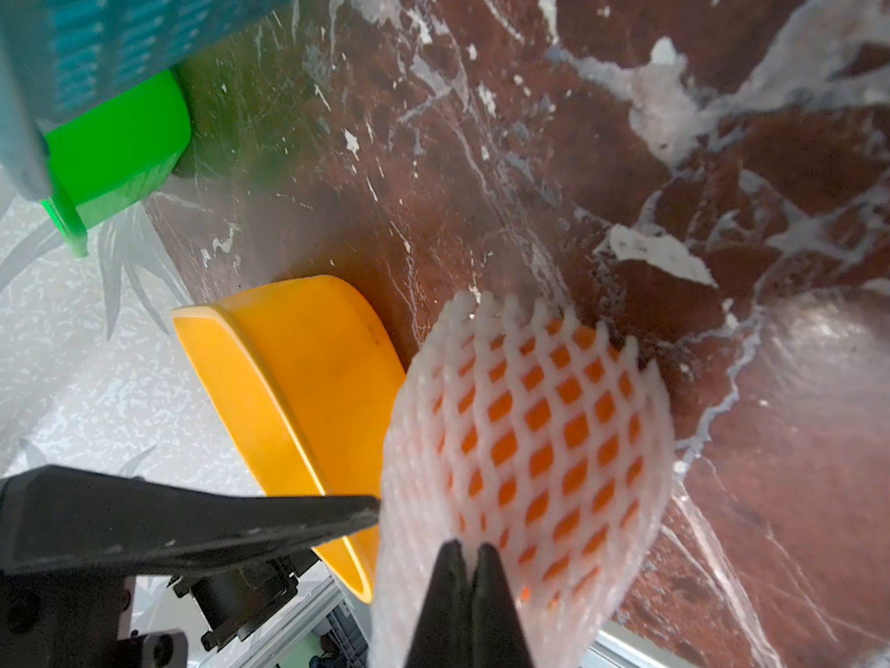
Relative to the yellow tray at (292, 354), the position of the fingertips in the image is lower.
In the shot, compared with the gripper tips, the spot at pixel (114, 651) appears lower.
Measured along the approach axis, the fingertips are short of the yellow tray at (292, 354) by 108 mm.
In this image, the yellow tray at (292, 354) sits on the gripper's left.
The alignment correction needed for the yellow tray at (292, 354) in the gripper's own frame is 76 mm left and 25 mm down.
